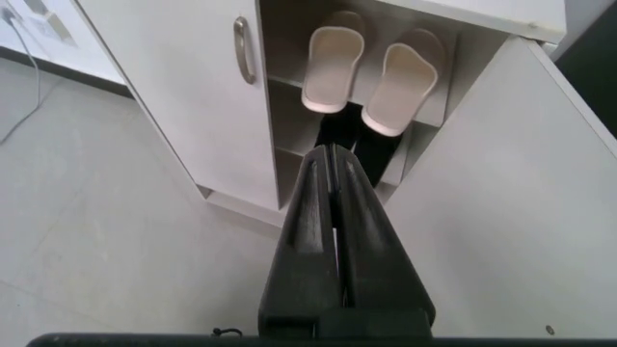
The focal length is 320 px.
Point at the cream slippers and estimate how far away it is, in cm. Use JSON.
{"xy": [332, 66], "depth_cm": 55.4}
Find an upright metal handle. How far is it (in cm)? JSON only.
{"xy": [241, 48], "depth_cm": 41.5}
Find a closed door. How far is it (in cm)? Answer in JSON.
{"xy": [165, 87], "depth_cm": 57.2}
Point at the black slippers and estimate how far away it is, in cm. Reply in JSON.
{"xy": [379, 149], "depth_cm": 76.2}
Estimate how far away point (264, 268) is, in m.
1.05
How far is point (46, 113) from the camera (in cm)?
127.2
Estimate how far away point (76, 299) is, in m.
1.02
